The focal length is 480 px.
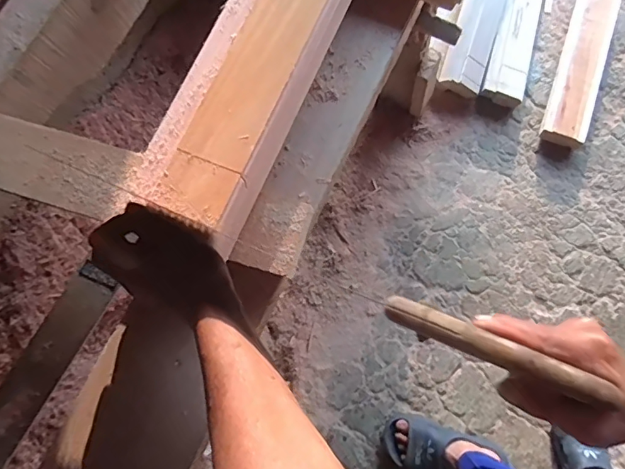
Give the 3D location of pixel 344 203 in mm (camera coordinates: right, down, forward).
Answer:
(89, -83, 1225)

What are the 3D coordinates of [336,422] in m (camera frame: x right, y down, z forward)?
(0.064, 0.432, 1.139)

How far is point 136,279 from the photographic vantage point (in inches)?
17.04

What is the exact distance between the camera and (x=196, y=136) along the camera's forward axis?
0.479 metres

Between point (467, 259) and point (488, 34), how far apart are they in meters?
0.600

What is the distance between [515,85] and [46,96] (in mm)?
1065

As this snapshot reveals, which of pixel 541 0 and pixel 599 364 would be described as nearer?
pixel 599 364

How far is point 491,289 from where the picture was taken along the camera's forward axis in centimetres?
116.2

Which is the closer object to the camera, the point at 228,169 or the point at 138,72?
the point at 228,169

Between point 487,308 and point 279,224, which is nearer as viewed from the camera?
point 279,224

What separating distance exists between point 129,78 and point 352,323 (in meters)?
0.838

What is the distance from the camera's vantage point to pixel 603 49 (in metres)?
1.184

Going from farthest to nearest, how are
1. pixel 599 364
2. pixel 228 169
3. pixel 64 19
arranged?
1. pixel 64 19
2. pixel 228 169
3. pixel 599 364

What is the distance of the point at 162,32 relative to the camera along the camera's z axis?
4.281 feet

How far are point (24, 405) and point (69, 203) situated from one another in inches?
10.53

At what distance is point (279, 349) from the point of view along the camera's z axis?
1.154 meters

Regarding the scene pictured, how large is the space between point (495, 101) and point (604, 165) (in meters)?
0.340

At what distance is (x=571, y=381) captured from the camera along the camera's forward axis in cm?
30.9

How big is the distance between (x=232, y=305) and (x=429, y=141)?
0.965m

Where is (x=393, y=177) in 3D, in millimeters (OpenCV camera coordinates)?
(220, -152, 1233)

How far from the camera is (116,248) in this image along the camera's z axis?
0.434 meters

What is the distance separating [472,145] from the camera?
1.243 m

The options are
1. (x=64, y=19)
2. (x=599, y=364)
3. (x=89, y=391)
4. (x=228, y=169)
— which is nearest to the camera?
(x=599, y=364)
